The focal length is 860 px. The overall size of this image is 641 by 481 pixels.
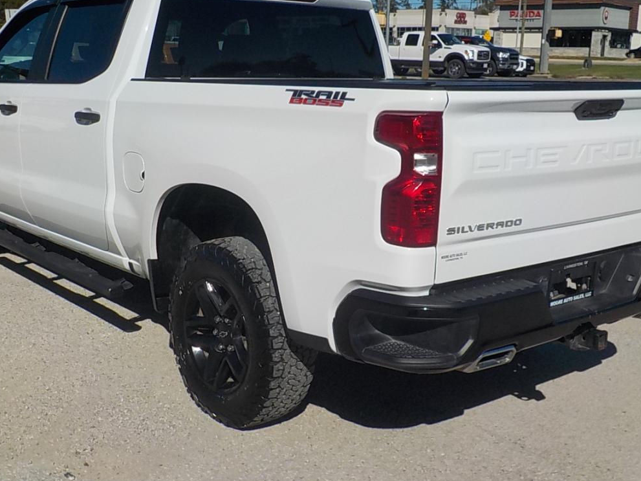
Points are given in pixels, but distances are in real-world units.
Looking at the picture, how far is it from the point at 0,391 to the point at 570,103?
2992 millimetres

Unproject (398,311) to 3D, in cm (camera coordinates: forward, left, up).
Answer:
(308, -28, -25)

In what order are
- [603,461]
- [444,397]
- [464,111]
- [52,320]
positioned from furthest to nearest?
[52,320], [444,397], [603,461], [464,111]

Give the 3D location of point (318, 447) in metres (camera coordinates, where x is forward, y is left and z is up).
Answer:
(3.78, 0.01, -0.90)

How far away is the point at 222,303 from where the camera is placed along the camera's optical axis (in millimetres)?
3804

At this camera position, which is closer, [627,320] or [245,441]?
[245,441]

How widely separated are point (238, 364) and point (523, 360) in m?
1.90

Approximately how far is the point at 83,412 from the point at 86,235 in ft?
3.56

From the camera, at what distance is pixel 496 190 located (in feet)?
10.6

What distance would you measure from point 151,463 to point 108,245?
1402 mm

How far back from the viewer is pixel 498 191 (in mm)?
3231

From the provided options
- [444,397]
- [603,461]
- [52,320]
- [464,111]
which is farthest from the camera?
[52,320]

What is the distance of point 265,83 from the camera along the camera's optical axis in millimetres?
3539

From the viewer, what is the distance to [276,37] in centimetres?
497

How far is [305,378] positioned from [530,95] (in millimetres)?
1488

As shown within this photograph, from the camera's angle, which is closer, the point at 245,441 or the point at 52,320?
the point at 245,441

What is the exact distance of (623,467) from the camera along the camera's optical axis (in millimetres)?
3651

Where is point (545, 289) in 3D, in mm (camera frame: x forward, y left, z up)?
(3491, -903, -194)

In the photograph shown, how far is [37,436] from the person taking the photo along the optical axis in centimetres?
380

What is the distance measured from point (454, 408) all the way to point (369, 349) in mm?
1216

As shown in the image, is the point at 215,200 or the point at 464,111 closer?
the point at 464,111

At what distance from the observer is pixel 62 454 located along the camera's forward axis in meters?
3.65

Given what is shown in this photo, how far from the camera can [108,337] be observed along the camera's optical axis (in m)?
5.06
